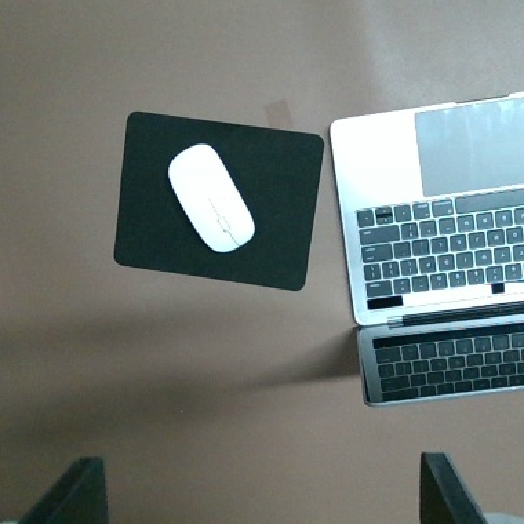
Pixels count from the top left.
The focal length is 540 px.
From the wrist cam's point of view, where is the laptop at (x=495, y=204) relative to the gripper's aim, horizontally and vertically?
20.5 centimeters to the right and 9.0 centimeters up
Forward distance along the tool axis, fingertips to the laptop at (x=495, y=204)?
~37.6 centimeters
